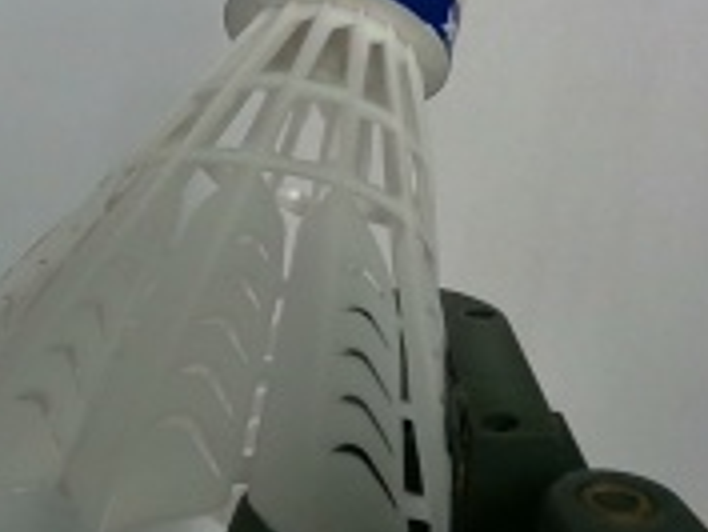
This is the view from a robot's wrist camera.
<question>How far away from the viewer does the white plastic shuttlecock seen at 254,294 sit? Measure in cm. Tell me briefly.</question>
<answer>Close to 8.4 cm.</answer>
